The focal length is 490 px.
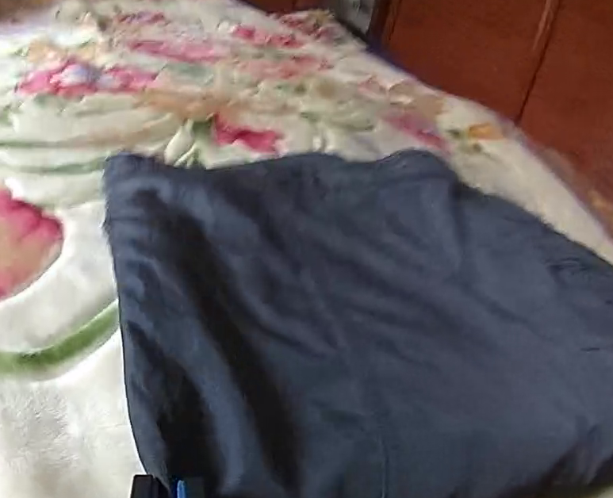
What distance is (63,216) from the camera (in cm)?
29.8

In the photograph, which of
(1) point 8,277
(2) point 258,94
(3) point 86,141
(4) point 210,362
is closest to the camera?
(4) point 210,362

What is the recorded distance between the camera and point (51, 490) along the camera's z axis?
14.5cm

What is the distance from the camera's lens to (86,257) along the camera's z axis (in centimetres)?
26.8

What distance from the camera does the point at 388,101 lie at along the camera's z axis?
2.898 ft

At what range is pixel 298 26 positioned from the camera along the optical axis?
1492 mm

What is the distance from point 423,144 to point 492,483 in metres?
0.622

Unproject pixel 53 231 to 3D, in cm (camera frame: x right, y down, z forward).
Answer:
(-15.7, -1.6, 28.1)

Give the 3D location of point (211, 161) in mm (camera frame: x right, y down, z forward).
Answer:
(-83, -82, 441)

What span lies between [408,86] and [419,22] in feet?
2.068

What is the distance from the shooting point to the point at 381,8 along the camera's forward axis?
62.28 inches

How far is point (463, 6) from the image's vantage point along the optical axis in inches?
51.08

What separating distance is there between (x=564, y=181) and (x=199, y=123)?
61.5 centimetres

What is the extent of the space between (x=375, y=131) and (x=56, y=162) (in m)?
0.446

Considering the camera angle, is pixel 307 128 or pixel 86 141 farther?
pixel 307 128

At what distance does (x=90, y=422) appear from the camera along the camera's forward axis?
0.586 feet

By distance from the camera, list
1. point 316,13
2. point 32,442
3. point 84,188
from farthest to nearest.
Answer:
1. point 316,13
2. point 84,188
3. point 32,442

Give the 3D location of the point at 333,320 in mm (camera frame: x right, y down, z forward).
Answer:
(10, 25, 176)

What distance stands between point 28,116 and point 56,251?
25.6 centimetres

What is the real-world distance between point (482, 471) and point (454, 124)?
0.808 metres

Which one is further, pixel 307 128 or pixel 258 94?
pixel 258 94

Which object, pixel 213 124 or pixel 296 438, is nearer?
pixel 296 438

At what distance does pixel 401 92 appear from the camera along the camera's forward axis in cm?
96.8
